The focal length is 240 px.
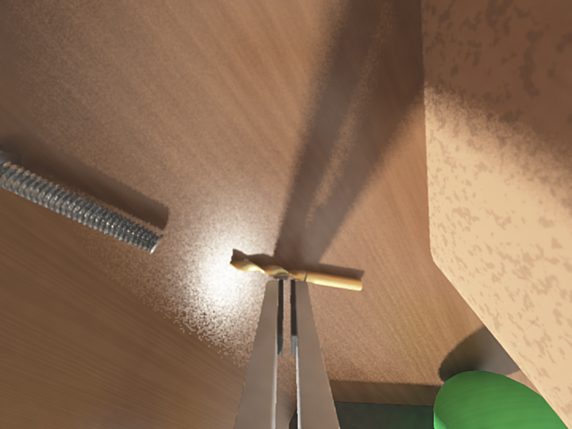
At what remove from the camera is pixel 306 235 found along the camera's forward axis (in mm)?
92

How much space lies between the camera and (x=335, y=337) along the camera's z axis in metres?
0.128

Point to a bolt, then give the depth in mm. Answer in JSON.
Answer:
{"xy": [71, 202], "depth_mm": 72}

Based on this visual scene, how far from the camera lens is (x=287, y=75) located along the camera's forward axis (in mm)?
64

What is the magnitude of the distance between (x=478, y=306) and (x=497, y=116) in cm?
5.8

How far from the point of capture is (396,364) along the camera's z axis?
0.473 ft

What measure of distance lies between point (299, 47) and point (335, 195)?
45 mm

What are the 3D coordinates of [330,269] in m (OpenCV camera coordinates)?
(0.019, 0.023, 0.102)

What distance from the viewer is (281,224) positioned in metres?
0.089

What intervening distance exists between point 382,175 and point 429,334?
103 mm

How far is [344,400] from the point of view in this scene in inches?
6.61

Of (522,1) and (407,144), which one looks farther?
(407,144)

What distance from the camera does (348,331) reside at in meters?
0.125

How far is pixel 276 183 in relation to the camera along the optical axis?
80mm

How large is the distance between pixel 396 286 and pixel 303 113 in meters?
0.086

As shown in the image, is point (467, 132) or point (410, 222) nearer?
point (467, 132)

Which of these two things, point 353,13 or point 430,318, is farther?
point 430,318

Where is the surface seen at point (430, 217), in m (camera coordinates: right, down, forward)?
(0.053, 0.001, 0.088)
